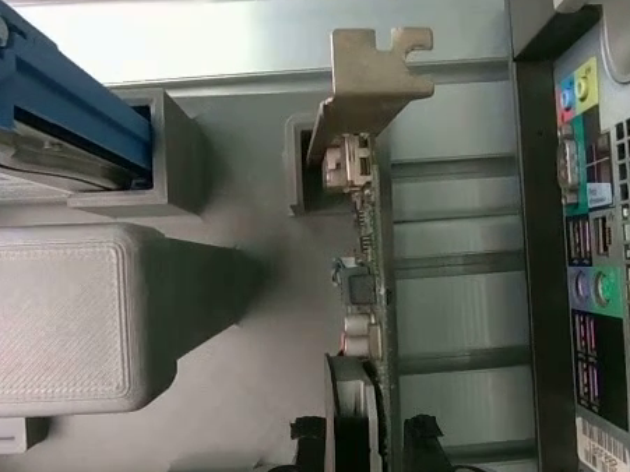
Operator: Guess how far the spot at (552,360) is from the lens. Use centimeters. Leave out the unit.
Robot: 20.3
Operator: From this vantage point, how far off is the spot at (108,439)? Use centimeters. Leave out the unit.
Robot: 22.0
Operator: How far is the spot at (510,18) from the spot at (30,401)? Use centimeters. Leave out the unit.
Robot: 20.6
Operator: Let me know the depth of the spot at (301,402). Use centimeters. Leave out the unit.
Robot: 21.9
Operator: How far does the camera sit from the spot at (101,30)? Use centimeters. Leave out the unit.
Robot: 23.6
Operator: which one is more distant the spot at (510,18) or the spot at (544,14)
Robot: spot at (510,18)
